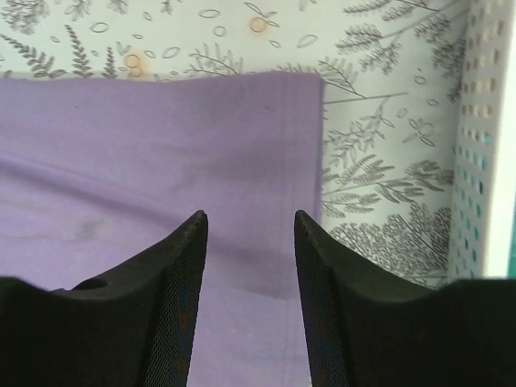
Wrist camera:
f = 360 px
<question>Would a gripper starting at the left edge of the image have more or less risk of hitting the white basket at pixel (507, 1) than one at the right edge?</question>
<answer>less</answer>
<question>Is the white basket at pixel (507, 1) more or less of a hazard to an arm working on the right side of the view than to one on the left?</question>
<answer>more</answer>
